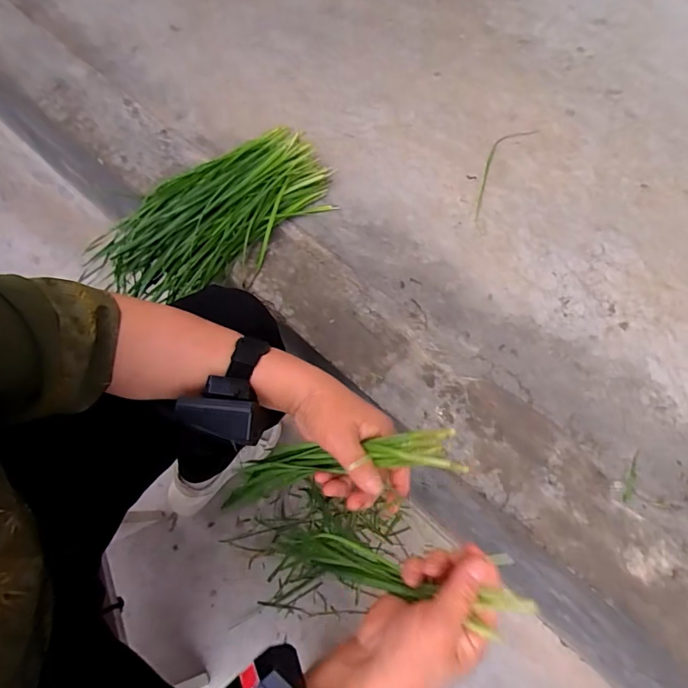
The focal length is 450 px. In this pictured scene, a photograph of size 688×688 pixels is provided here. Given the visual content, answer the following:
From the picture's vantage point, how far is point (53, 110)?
2.466 feet

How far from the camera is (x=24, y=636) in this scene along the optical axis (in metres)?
0.278

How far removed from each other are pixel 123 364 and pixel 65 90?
672 mm

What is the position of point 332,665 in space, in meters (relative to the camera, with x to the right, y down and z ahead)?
(-0.008, 0.213, 0.297)

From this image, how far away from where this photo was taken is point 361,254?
0.613 metres

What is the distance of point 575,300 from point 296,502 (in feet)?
1.812

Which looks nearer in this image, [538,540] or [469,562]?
[469,562]

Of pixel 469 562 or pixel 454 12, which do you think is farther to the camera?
pixel 454 12

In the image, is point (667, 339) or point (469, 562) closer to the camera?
point (469, 562)

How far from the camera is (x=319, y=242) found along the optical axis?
2.040 ft

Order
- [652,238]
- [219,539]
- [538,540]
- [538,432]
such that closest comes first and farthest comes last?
[538,540] < [538,432] < [652,238] < [219,539]

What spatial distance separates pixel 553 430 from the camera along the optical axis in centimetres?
50.7

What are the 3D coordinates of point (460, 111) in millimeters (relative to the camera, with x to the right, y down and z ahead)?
(189, -377, 740)

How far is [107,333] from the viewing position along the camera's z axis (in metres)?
0.373

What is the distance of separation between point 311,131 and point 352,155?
0.275 feet

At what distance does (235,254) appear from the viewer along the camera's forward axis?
0.606m

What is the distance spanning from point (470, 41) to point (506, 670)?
3.458 ft

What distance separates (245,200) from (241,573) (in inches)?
23.49

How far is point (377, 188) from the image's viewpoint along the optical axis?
66.9 cm

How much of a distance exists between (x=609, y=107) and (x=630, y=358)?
1.473 feet

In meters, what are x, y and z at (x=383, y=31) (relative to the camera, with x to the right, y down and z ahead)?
(0.071, -0.572, 0.835)

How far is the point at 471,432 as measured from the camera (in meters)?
0.507

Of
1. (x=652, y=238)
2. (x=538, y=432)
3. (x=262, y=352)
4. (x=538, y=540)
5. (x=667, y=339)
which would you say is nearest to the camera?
(x=262, y=352)
